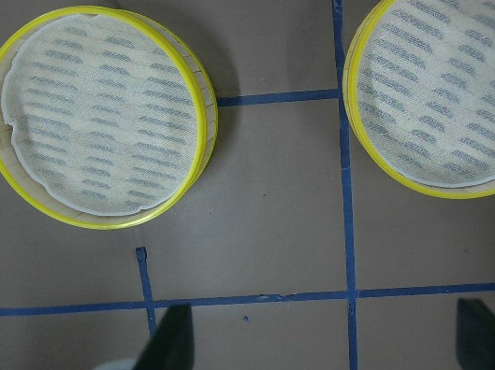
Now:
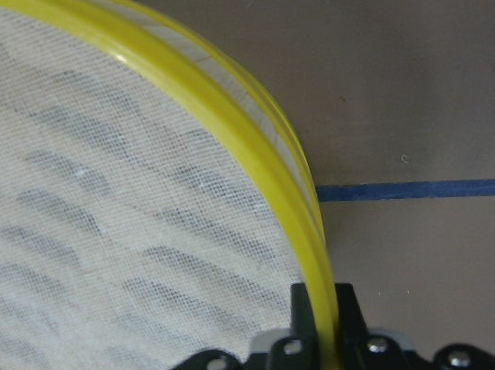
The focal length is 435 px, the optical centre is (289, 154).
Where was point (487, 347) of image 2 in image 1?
[319, 190]
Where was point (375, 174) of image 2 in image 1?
[248, 90]
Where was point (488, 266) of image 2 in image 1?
[314, 141]
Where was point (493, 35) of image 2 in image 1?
[301, 13]
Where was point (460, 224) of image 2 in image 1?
[296, 117]
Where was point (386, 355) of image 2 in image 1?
on the gripper
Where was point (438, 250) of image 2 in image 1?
[286, 132]
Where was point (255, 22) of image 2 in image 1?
[180, 10]
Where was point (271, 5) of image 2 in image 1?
[188, 1]
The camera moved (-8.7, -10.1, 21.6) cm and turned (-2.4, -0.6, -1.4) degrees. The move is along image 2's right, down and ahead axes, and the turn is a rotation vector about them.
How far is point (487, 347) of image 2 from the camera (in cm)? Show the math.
In image 1: (319, 190)
Lens distortion: small
With the camera's turn undone = (319, 190) rotated by (2.4, 0.6, 1.4) degrees = (323, 173)
Shift in y = 173 - 347 = -174 px
Pixels from centre = 173 - 154 = 19 px
Depth = (focal length × move down - pixels from centre × move ahead) / shift = (435 × (-10.1) - 19 × 21.6) / (-174) = (-4393.5 - 410.4) / (-174) = -4803.9 / (-174) = 27.6 cm
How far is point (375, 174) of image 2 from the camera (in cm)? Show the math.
In image 1: (248, 90)
Lens distortion: small
With the camera's turn undone = (248, 90) rotated by (2.4, 0.6, 1.4) degrees = (254, 70)
Shift in x = 254 - 375 = -121 px
Pixels from centre = 254 - 289 = -35 px
Depth = (focal length × move right - pixels from centre × move ahead) / shift = (435 × (-8.7) - (-35) × 21.6) / (-121) = (-3784.5 - (-756)) / (-121) = -3028.5 / (-121) = 25.0 cm
